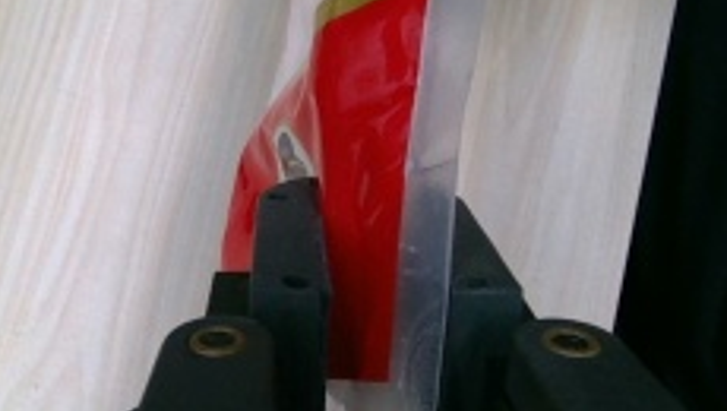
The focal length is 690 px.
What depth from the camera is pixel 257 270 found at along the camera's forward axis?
0.295 ft

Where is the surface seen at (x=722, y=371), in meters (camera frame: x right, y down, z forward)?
(0.198, 0.093, 0.391)

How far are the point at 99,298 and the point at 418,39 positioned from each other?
27.2cm

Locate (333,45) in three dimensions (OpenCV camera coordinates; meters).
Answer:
(-0.005, -0.023, 0.101)

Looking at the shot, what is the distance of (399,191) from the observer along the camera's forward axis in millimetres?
92

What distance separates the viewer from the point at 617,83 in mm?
344

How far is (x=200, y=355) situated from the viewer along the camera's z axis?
74 mm

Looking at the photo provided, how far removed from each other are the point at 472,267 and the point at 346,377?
2.4cm

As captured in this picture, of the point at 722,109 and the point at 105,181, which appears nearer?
the point at 105,181

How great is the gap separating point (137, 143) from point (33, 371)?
0.121m

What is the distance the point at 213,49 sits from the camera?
1.134 feet

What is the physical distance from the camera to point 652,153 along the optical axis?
427 millimetres

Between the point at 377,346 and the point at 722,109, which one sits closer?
the point at 377,346

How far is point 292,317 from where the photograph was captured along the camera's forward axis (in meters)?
0.085

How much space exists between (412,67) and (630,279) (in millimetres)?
375

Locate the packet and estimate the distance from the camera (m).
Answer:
(374,147), 0.096 m

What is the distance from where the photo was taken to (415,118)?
9.2 cm

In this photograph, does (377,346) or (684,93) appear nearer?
(377,346)
